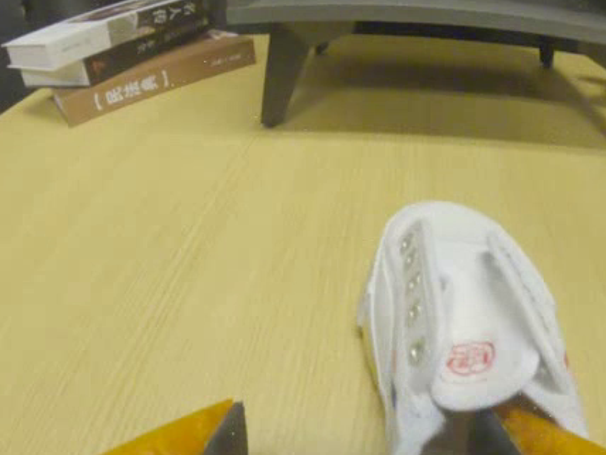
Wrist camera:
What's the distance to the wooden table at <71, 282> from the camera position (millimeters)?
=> 261 millimetres
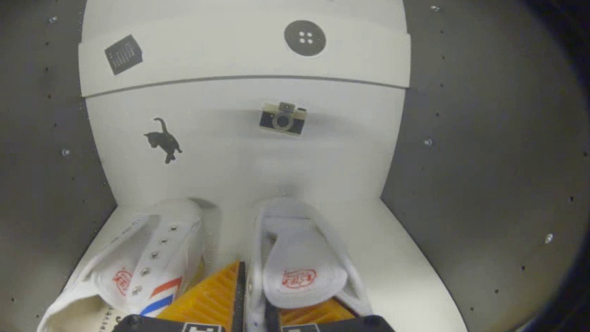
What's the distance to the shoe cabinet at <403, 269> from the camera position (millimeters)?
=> 181 millimetres
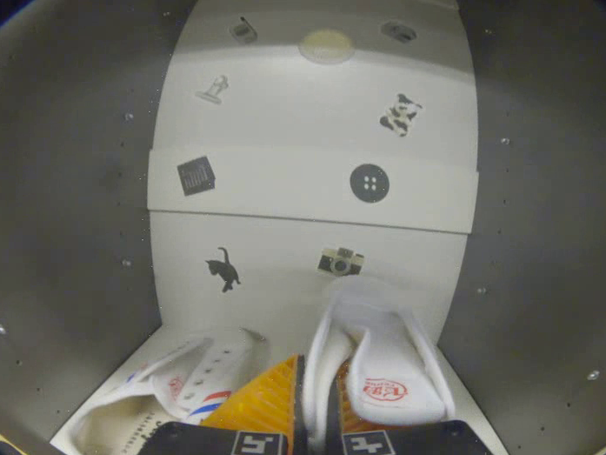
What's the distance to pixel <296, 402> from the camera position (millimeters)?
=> 96 millimetres
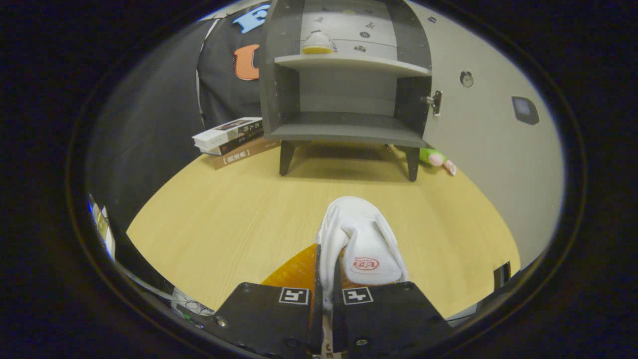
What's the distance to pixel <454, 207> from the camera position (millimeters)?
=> 287 millimetres
